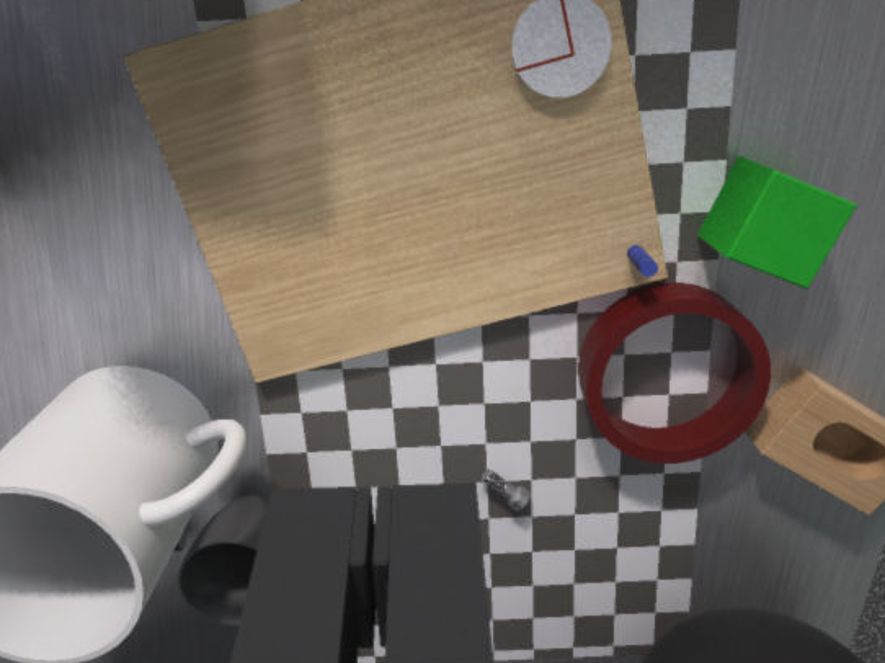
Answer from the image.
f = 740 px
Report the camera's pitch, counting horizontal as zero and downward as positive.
68°

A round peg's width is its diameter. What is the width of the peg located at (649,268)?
8 millimeters

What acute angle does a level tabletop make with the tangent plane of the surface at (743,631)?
76°

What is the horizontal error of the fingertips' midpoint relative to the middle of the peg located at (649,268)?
107 millimeters

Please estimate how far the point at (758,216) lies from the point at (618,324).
79 millimeters

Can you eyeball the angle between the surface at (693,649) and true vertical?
12°

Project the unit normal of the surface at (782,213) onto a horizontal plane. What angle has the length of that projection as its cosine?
90°

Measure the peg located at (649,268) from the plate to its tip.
26 millimeters

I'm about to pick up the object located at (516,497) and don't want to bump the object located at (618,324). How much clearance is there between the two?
57 millimeters

